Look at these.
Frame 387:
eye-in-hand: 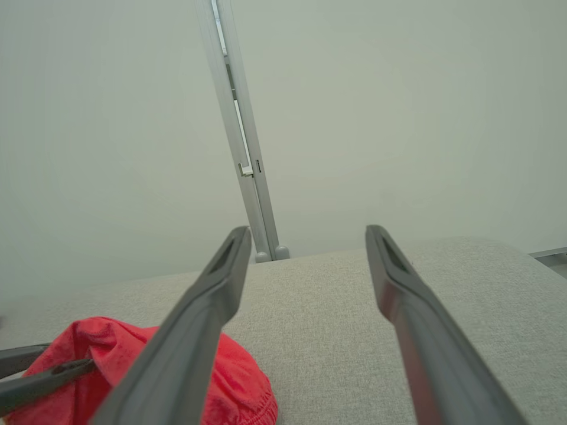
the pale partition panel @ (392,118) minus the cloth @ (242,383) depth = 19 inches
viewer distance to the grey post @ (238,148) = 29 inches
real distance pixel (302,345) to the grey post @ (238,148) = 21 inches
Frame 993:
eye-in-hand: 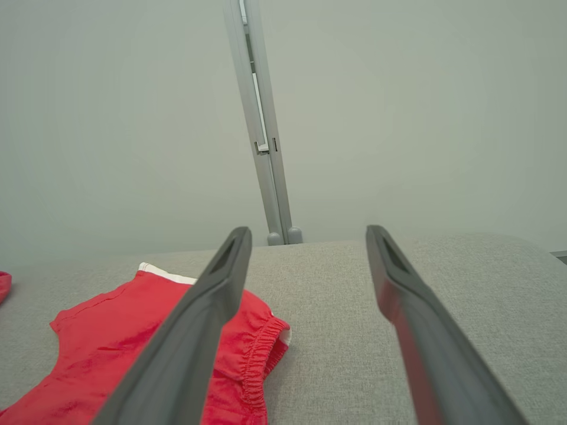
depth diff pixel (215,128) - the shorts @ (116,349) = 16 inches
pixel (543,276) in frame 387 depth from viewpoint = 13 inches
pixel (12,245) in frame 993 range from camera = 35 inches
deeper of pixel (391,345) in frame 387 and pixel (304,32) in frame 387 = pixel (304,32) in frame 387
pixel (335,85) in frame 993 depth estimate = 25 inches
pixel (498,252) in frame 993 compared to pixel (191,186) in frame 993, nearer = pixel (498,252) in frame 993
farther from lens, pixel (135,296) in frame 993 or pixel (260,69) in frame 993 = pixel (260,69) in frame 993
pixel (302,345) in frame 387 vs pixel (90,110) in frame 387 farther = pixel (90,110) in frame 387
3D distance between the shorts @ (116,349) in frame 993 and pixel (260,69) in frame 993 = 23 inches
